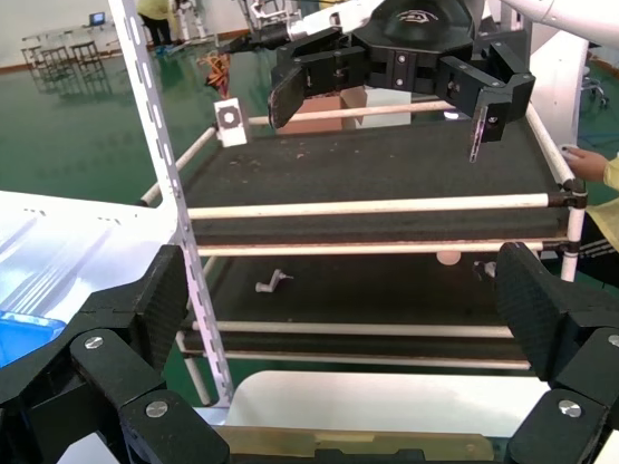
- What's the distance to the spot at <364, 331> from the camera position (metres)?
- About 1.363 metres.
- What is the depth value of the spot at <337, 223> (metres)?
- Close to 1.221 metres.
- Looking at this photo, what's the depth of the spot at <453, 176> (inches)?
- The camera is 50.9 inches from the spot at <453, 176>.
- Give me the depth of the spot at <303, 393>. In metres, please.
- Somewhere near 0.766 metres.
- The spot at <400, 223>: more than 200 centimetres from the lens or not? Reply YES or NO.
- NO
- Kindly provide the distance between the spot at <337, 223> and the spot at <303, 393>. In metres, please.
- Roughly 0.538 metres in a straight line.
